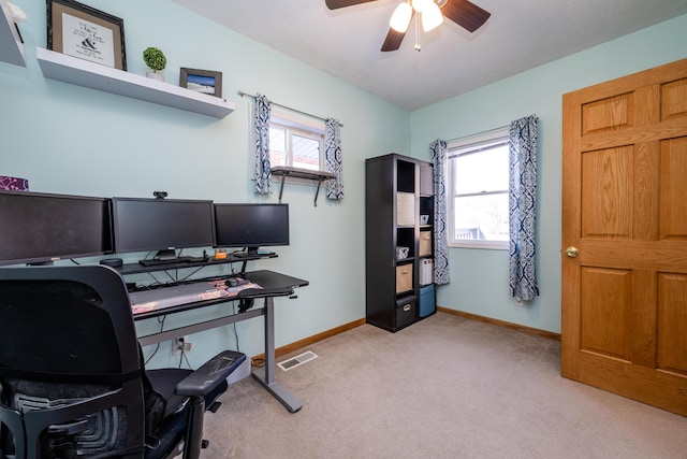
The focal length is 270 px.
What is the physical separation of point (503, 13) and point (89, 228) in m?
3.13

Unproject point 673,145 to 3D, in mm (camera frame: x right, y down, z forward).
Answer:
(2071, -525, 1715)

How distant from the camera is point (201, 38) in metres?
2.07

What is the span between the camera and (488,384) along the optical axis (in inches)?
81.0

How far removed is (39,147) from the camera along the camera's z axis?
1536mm

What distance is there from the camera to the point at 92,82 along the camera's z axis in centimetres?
160

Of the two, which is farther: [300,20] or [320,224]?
[320,224]

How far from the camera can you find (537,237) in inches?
114

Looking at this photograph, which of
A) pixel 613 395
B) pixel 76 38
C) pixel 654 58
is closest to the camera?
pixel 76 38

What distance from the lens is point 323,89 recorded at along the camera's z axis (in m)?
2.87

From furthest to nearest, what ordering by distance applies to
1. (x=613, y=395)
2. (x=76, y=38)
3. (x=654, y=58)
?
(x=654, y=58)
(x=613, y=395)
(x=76, y=38)

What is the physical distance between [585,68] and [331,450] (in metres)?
3.76

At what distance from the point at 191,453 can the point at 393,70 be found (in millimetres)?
3255

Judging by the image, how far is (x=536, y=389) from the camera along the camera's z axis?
6.48 feet

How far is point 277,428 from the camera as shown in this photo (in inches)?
64.5

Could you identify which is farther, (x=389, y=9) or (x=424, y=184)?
(x=424, y=184)

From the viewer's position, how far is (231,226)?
204 cm

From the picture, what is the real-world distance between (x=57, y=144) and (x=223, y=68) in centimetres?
122

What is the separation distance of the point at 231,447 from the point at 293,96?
8.94 feet

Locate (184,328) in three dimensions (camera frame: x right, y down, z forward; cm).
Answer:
(-98, 61, 168)

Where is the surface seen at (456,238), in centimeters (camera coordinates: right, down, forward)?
(150, 11, 363)

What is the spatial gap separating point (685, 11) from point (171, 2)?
3839 millimetres
